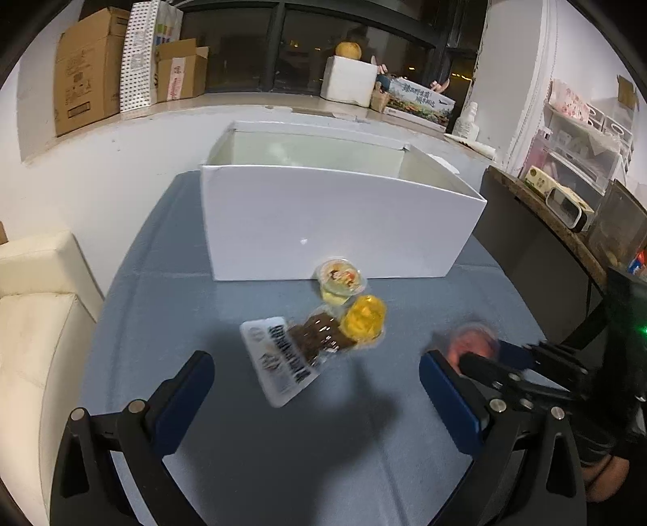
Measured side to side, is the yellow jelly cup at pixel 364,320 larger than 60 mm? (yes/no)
No.
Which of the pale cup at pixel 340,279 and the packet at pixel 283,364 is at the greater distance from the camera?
pale cup
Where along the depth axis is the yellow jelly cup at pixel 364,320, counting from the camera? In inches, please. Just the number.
8.0
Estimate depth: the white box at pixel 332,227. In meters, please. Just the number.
0.213
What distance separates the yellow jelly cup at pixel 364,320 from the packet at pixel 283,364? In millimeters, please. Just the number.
75
